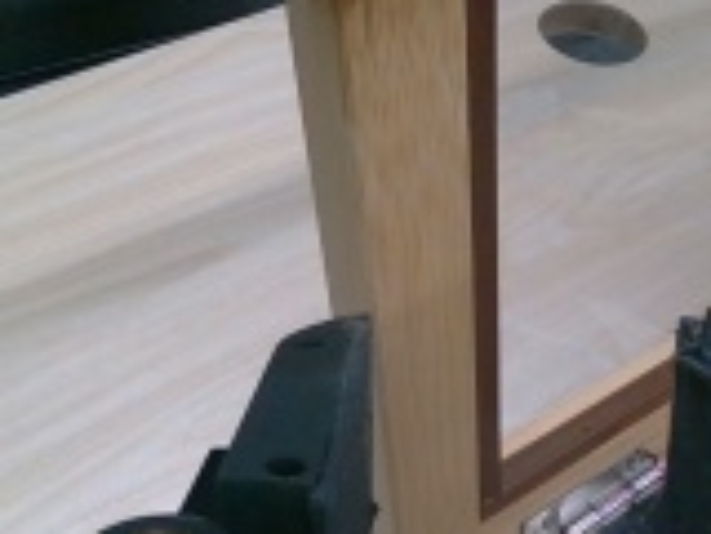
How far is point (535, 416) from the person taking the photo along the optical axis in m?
0.183

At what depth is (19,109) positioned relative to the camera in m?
0.385

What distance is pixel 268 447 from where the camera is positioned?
8.0 centimetres

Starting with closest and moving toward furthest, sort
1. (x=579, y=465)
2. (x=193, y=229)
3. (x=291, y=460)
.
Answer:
1. (x=291, y=460)
2. (x=579, y=465)
3. (x=193, y=229)

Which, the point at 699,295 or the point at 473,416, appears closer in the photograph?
the point at 473,416

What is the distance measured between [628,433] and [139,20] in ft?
4.637

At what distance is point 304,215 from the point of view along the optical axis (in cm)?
35.2

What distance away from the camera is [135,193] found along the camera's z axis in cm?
35.5

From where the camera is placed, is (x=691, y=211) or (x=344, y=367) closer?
(x=344, y=367)

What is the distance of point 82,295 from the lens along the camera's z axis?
0.323m

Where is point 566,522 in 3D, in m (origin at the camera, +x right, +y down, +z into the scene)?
(0.043, 0.051, 0.188)

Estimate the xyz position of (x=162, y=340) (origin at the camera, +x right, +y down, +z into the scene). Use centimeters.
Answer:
(-6.0, 2.4, 31.1)

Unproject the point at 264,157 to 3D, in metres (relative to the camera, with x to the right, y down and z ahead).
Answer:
(-0.033, -0.040, 0.372)

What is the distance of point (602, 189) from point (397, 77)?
6.5 cm

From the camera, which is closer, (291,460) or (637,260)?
(291,460)

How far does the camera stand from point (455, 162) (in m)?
0.135

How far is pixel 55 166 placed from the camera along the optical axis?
0.363m

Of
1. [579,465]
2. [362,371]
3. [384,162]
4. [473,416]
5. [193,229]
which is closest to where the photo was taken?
[362,371]

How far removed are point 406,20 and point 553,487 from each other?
10.0 centimetres

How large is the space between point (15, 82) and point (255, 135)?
111.0 centimetres

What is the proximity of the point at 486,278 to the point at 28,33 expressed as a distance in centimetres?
143.5

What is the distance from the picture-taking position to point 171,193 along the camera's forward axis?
1.169 ft
